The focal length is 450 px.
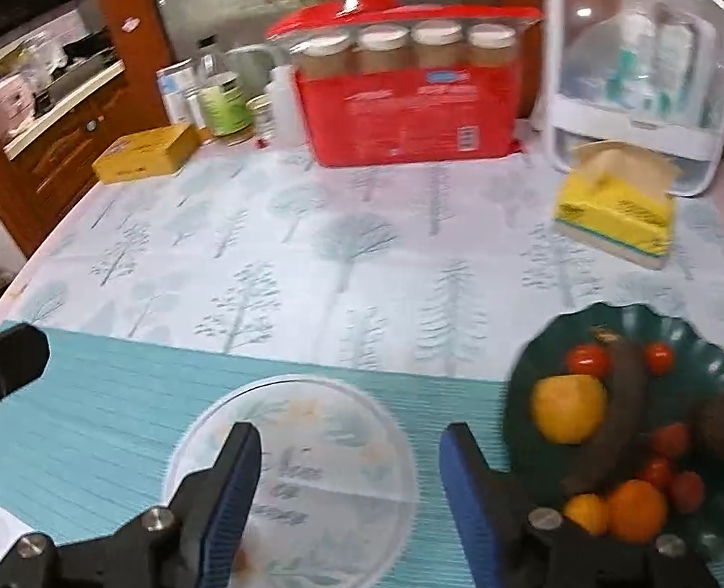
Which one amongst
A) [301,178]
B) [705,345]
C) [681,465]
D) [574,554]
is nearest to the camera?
[574,554]

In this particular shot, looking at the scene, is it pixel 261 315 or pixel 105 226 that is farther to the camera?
pixel 105 226

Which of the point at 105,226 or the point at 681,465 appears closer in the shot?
the point at 681,465

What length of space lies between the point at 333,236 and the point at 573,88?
348 millimetres

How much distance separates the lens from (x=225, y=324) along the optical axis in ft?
1.41

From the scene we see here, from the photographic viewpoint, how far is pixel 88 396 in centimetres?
38.7

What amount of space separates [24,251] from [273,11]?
1.20 metres

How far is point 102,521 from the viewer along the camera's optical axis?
29.4cm

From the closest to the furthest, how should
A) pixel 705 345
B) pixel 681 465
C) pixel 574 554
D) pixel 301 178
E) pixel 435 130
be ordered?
pixel 574 554 → pixel 681 465 → pixel 705 345 → pixel 435 130 → pixel 301 178

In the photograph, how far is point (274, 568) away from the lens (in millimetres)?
266

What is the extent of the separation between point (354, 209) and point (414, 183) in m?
0.09

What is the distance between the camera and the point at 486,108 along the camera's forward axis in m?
0.52

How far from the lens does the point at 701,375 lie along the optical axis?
0.30 m

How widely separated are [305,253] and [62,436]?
12.97 inches

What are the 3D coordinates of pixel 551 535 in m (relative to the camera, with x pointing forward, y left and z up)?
(0.069, -0.036, -0.045)

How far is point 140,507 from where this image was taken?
0.30 metres

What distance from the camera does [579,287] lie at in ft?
1.33

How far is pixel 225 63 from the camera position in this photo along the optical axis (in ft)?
2.08

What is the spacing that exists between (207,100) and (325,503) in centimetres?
63.4

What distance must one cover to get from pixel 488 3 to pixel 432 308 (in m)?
0.53

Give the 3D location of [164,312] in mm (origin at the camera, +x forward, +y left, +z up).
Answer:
(455, 217, -19)

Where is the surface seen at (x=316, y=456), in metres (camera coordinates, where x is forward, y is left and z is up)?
(0.325, 0.035, -0.125)
